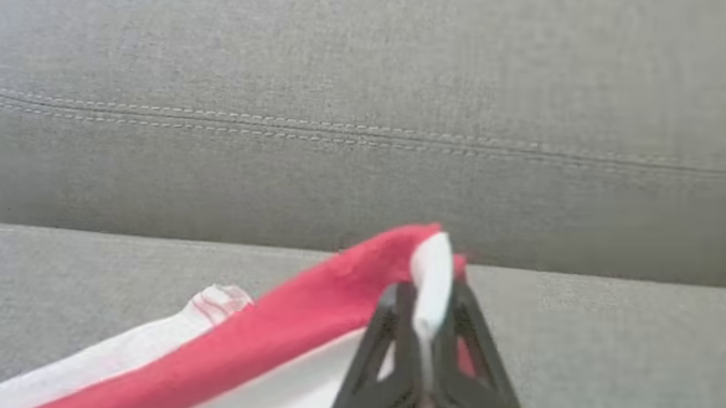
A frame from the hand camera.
**Which has the larger depth value, the spot at pixel (365, 48) or the spot at pixel (67, 320)?**
The spot at pixel (365, 48).

**How far does the spot at pixel (353, 3) sit from the spot at pixel (521, 78) (centimeters)? Roughly is fine.**
11 cm.

**What is the distance between the camera and the spot at pixel (353, 3) (centimeters)? Roughly is fine.**
36 cm.

**the depth at the spot at pixel (716, 115) (centimeters)? Roughly is fine.**
31 cm.

**The spot at pixel (530, 216) is how far from the camera (centimeters)? Roughly is fine.**
33 cm.

